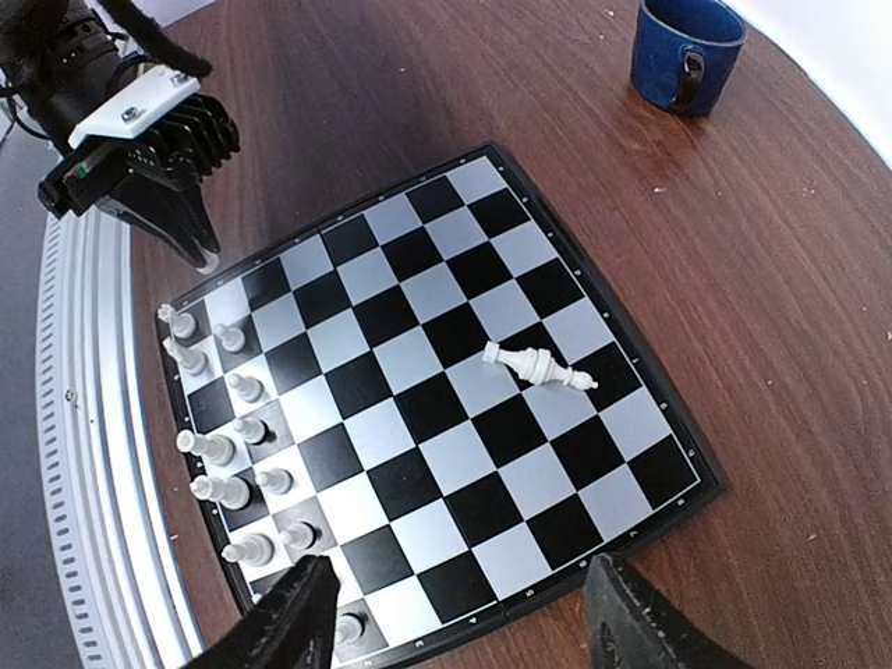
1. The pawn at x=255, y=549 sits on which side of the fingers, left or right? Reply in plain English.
Relative to the end effector, the pawn at x=255, y=549 falls on the left.
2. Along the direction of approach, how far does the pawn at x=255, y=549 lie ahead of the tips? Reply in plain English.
Counting only the direction the gripper points, the pawn at x=255, y=549 is ahead of the jaw tips by 98 mm.
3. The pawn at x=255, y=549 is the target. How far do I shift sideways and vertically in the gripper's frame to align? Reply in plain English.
To line the gripper up with the pawn at x=255, y=549 in its own frame, it should move 112 mm left and 116 mm down.
